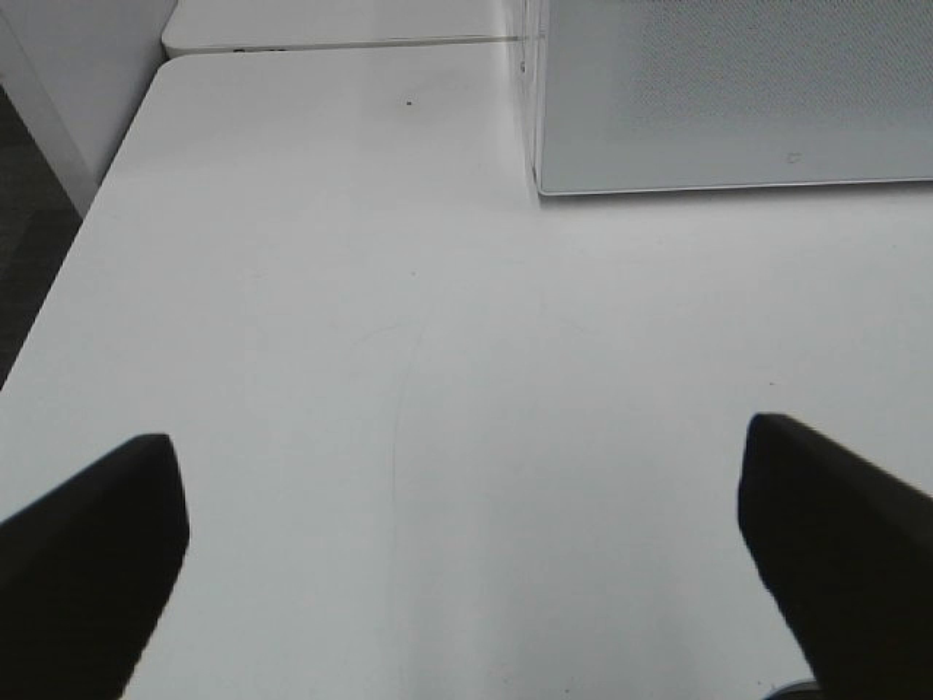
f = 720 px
1. What is the two-direction offset between the gripper axis and the microwave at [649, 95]?
right: 12.6 cm, then up: 4.1 cm
2. Robot, how far forward along the gripper's axis is the microwave from your fingertips?
approx. 38.8 cm
